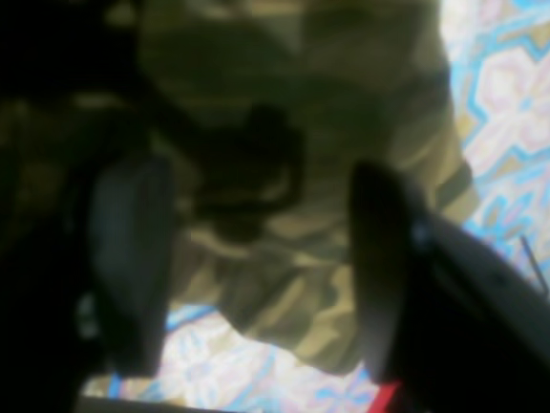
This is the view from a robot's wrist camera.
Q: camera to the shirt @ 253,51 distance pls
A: 16.2 centimetres
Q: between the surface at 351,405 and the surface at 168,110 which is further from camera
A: the surface at 351,405
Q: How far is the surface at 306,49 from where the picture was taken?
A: 16.8 centimetres
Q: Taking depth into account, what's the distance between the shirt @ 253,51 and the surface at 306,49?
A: 1.8 centimetres
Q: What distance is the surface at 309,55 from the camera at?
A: 17.0 centimetres
